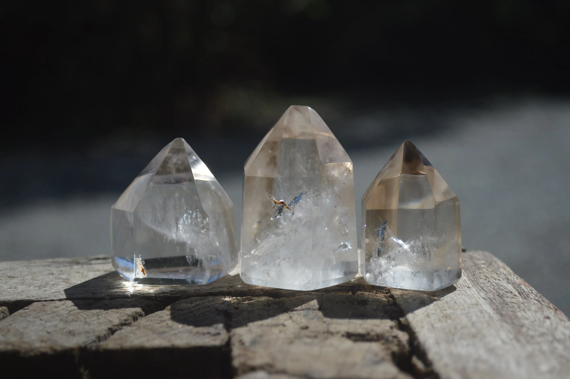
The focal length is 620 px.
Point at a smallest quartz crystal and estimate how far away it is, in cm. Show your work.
Location: (411, 225)
Edge pixels: (404, 141), (415, 288)
Span in the image = √((415 - 404)² + (288 - 141)²) = 147 px
Actual span ≈ 4.8 cm
Distance from the camera = focal length · actual span / span in the image = 620 · 4.8 / 147 = 20.2 cm
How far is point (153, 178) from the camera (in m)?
0.212
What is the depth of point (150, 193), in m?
0.211
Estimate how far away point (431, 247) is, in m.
0.200
